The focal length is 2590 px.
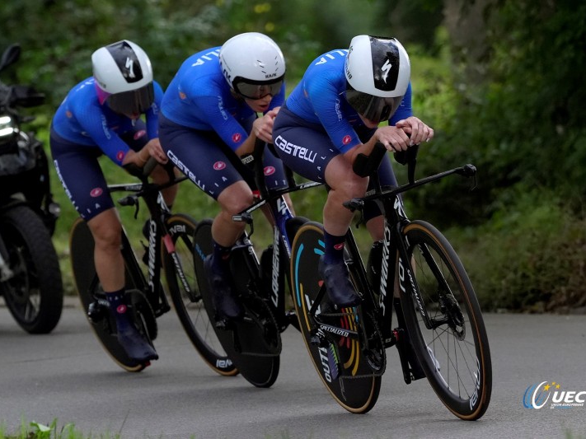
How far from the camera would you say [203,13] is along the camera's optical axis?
43091mm

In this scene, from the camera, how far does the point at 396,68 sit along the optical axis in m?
11.5

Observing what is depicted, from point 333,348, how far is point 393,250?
50.5 inches

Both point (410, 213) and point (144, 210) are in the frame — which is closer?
point (410, 213)

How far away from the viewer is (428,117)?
3053 cm

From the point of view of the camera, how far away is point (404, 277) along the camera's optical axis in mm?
11837

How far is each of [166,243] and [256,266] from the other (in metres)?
1.74

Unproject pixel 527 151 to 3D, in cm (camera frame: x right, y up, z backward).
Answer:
(216, 62, -2374)

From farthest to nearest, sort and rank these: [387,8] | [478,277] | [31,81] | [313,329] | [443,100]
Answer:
[387,8], [31,81], [443,100], [478,277], [313,329]

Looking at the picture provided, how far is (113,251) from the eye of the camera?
16482 millimetres

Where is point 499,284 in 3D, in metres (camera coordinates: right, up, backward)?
(1.56, -0.49, -19.60)

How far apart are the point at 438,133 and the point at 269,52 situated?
45.9 ft

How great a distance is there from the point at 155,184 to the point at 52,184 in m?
21.7

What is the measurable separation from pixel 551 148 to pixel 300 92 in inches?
403

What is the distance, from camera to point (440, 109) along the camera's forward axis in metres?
30.4

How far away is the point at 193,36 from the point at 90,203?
24.9 metres

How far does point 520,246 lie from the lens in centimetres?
2016

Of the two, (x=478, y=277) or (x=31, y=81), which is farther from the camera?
(x=31, y=81)

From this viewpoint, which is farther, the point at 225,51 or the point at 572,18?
the point at 572,18

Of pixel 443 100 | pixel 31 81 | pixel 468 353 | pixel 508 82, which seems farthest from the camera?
pixel 31 81

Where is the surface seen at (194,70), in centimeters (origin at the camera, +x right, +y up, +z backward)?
(-55, 84, -1451)

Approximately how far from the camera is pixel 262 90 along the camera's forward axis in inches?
545

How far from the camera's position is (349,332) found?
12.6 m
